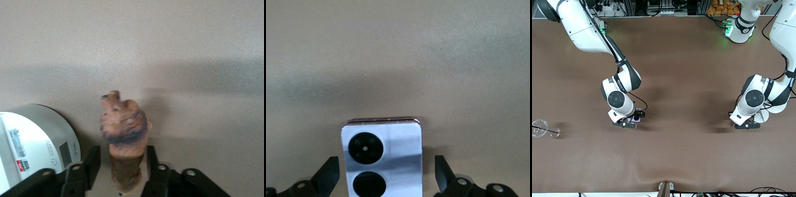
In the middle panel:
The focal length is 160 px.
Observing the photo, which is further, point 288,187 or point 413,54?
point 288,187

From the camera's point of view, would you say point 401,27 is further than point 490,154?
No

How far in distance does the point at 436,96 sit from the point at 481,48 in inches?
2.35

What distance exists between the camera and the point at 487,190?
0.097m

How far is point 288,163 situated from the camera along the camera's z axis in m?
0.171

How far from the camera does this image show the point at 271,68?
0.500ft

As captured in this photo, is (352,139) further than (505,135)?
No

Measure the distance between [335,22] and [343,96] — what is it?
0.221 ft

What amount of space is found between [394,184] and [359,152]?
47mm

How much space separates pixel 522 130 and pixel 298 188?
0.200 meters

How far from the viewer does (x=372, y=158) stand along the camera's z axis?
0.145 m

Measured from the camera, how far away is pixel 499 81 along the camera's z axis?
0.155m

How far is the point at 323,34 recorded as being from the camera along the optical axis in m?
0.147

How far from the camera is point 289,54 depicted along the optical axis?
0.492 feet

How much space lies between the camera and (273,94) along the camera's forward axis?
0.157 meters

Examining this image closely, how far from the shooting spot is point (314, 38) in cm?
14.8

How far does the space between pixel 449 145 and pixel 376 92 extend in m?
0.092

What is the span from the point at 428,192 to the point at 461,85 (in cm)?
12.2

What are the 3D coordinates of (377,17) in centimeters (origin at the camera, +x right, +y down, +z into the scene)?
(-1.8, -7.2, 14.4)

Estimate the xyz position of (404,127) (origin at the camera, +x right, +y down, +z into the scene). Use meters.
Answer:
(0.005, 0.025, 0.143)

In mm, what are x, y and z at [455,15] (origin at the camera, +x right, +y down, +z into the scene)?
(51, -74, 144)
